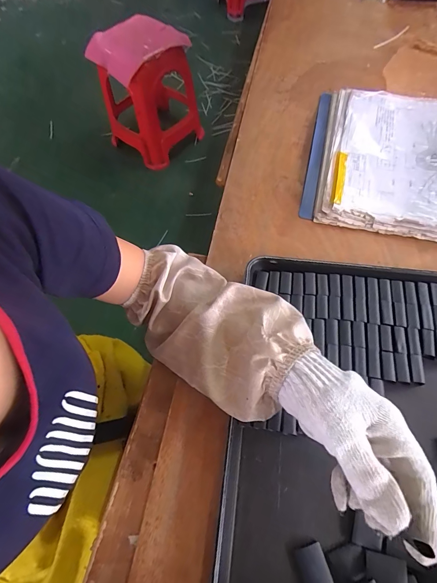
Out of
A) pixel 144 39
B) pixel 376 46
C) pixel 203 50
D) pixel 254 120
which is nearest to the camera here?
pixel 254 120

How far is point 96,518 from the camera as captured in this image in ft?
1.212

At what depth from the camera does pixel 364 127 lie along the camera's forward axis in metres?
0.534

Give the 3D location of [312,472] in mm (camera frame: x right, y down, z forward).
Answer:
(95, 181, 320)

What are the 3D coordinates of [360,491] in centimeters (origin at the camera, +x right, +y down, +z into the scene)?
(9.7, 13.6, 21.7)

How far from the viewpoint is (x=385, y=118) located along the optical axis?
1.809ft

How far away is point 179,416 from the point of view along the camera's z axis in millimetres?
360

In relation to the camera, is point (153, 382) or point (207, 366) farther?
point (153, 382)

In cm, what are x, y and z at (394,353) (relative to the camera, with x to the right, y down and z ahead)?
(19.9, 7.1, 36.1)

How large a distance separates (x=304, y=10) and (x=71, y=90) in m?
1.610

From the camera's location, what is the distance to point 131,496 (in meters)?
0.333

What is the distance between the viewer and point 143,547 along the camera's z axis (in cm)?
30.1

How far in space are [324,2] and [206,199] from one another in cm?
79.0

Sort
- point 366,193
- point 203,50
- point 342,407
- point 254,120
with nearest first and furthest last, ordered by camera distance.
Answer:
point 342,407
point 366,193
point 254,120
point 203,50

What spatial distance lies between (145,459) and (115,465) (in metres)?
0.074

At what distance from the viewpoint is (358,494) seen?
0.715 ft

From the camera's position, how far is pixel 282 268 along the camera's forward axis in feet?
1.359

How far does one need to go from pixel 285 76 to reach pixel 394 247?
0.447 m

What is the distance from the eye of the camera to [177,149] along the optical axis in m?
1.647

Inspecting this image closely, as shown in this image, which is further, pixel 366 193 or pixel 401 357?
pixel 366 193

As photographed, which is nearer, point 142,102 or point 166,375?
point 166,375

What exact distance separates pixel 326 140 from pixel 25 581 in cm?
73.2

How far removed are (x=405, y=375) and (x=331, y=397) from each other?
6.51 inches
